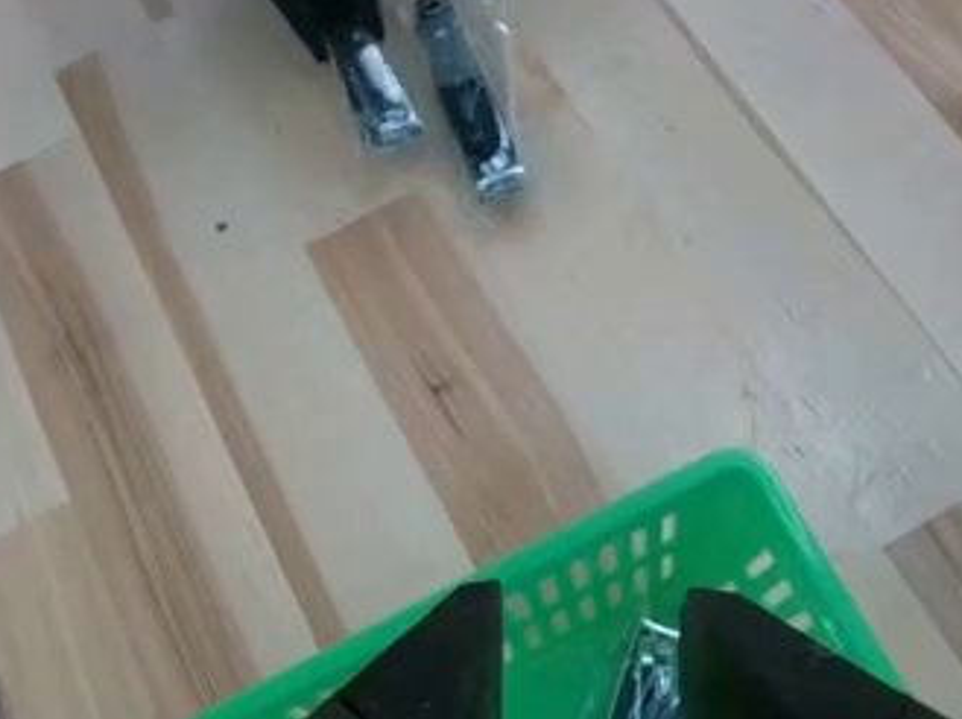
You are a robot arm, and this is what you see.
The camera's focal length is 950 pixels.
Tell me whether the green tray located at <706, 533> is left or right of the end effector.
right
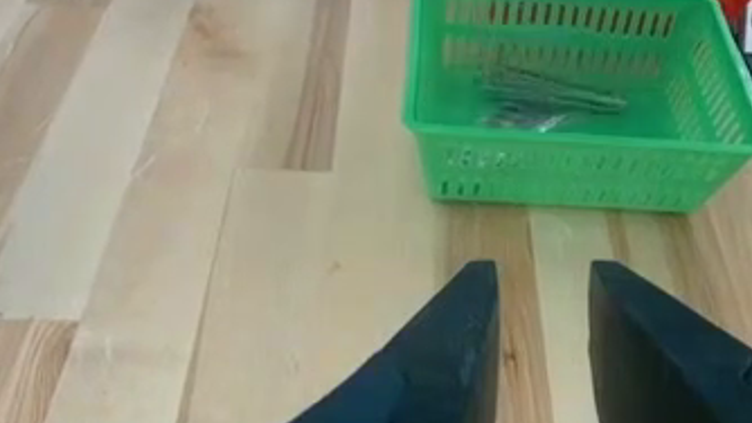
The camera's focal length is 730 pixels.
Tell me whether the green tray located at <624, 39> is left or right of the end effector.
right
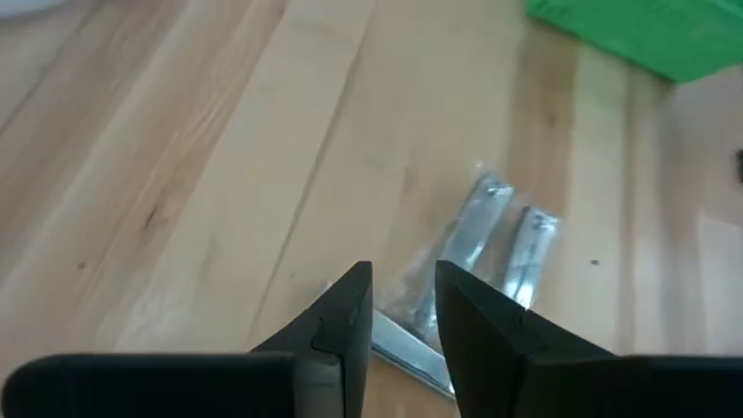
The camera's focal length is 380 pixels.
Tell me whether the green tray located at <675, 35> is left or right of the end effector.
right
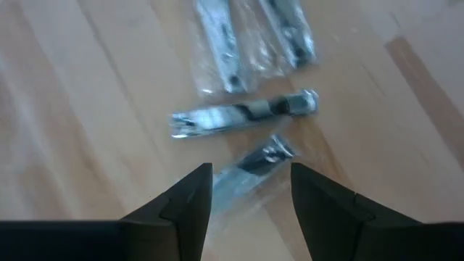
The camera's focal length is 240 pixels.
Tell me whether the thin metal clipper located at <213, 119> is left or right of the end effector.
left
